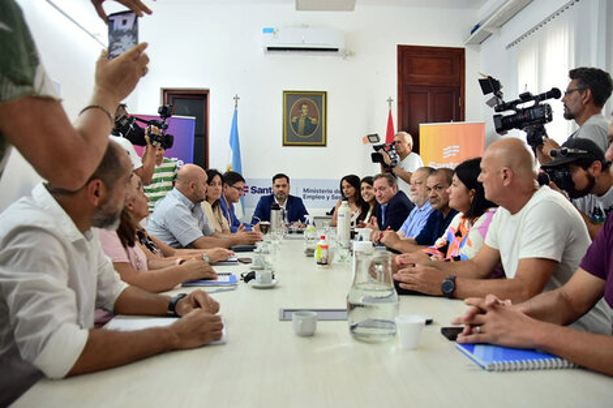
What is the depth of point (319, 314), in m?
1.430
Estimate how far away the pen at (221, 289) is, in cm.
180.3
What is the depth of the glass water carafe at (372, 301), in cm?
121.7
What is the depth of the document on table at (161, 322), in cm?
133.3
